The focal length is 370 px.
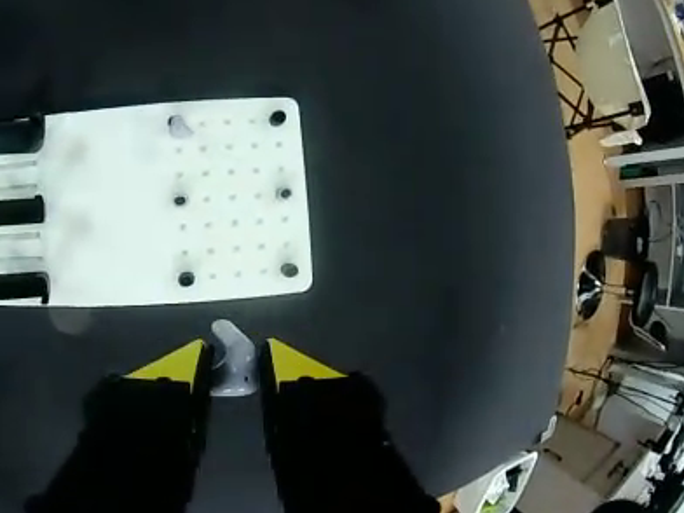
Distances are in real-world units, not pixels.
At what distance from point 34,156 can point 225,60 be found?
0.591 feet

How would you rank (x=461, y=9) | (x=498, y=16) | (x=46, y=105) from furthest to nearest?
(x=498, y=16), (x=461, y=9), (x=46, y=105)

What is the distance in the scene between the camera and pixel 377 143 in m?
0.318

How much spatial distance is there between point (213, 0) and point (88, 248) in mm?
240

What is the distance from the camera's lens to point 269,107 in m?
0.273

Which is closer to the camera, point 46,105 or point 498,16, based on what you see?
point 46,105

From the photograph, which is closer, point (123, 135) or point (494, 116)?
point (123, 135)

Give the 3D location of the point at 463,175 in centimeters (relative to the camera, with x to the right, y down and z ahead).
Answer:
(12.7, -7.7, 35.7)

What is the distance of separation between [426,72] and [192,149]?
9.44 inches

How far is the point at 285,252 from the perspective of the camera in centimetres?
29.1

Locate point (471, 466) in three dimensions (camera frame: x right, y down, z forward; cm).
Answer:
(19.4, 28.6, 42.5)

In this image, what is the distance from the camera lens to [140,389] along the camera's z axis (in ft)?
0.259

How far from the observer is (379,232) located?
12.88 inches

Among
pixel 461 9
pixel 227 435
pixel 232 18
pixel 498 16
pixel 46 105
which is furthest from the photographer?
pixel 498 16

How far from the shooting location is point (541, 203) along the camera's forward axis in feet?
1.348

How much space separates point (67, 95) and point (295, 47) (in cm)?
20.3

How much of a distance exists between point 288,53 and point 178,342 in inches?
10.36

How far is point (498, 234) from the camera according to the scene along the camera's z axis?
1.257 ft

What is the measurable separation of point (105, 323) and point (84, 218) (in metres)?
0.088

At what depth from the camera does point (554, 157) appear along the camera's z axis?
41.8 centimetres

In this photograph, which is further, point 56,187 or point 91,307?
point 91,307

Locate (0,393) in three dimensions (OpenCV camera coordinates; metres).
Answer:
(-0.296, 0.145, 0.214)

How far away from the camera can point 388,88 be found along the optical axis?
31.8cm
